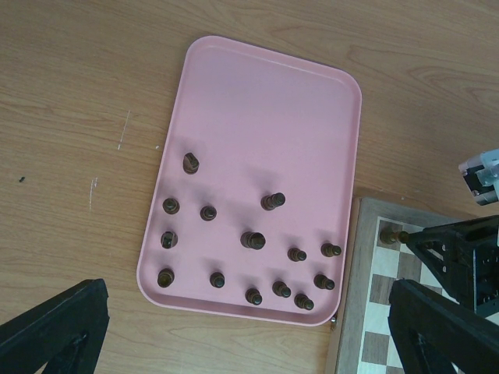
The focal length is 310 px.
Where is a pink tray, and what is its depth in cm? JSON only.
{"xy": [273, 102], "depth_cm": 36.9}
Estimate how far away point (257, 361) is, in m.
0.323
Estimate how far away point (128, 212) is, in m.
0.321
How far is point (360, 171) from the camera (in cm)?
38.0
